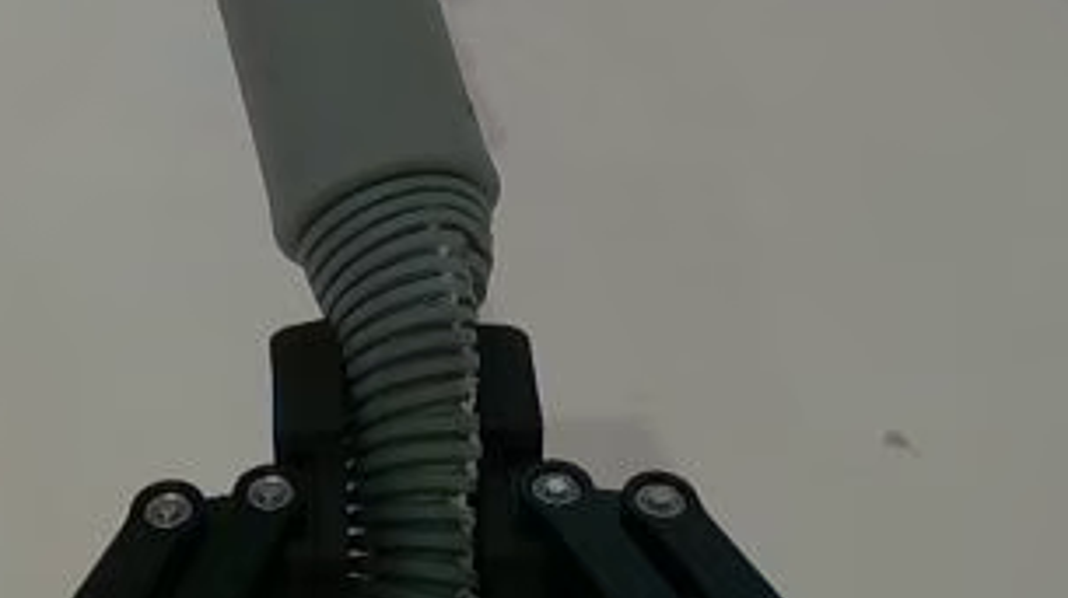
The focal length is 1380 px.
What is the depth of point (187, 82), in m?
0.352
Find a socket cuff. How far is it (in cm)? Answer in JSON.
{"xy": [334, 78], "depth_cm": 17.0}
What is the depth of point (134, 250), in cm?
32.0
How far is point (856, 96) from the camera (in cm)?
41.9
